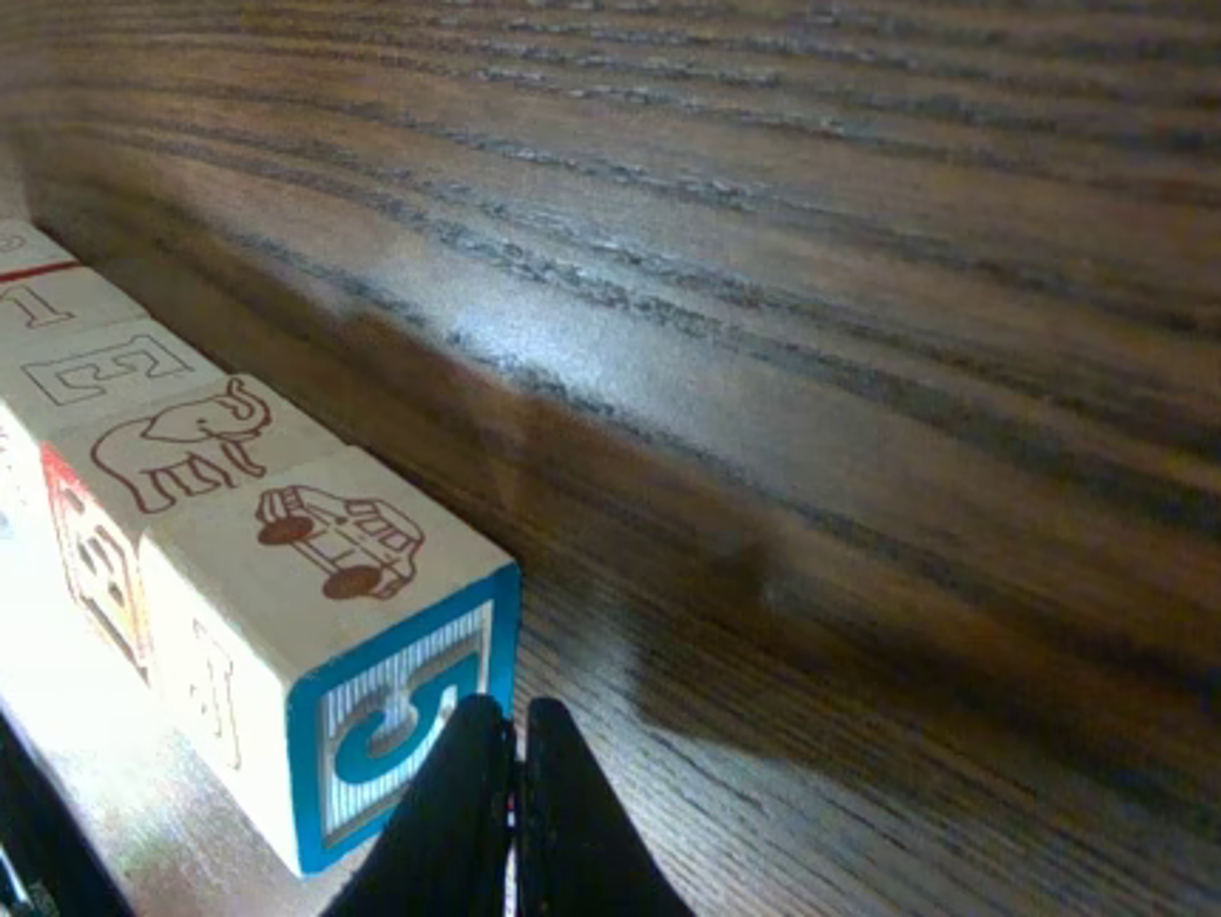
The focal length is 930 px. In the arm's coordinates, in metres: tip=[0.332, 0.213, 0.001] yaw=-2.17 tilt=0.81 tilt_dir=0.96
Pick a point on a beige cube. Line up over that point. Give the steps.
Beige cube: at (333, 600)
Spot straight below the gripper: (576, 691)
Gap right in the image: about -0.016 m
Gap up in the image: about 0.015 m
Image right, in the arm's axes = (cos(yaw), sin(yaw)) = (cos(-2.17), sin(-2.17)) = (-0.564, -0.826)
Image up, in the arm's axes = (-sin(yaw), cos(yaw)) = (0.826, -0.564)
Move = gap right * image right + gap up * image up = -0.016 * (-0.564, -0.826) + 0.015 * (0.826, -0.564) = (0.021, 0.005) m
Target = tip + move = (0.332, 0.213) + (0.021, 0.005) = (0.353, 0.218) m
Distance to move = sqrt(0.021^2 + 0.005^2) = 0.022 m
Already lined up (within 0.02 m)? 0.022 >= 0.02, so no
